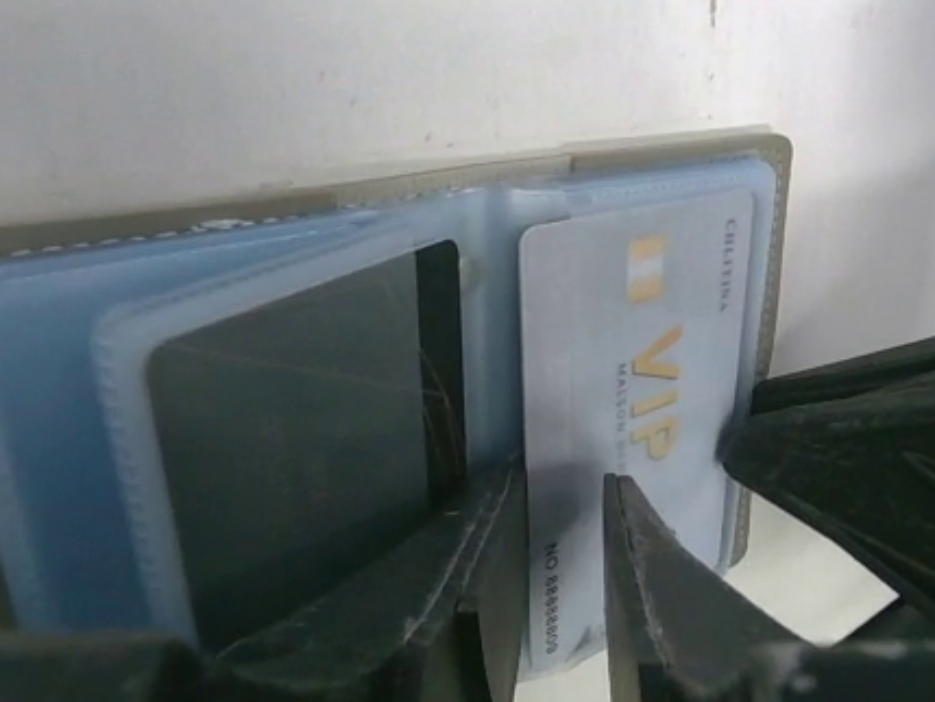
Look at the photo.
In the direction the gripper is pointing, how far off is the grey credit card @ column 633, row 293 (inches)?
0.9

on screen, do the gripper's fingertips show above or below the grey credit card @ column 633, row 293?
Below.

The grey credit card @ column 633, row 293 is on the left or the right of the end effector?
right

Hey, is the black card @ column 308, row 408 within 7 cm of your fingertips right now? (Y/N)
Y.

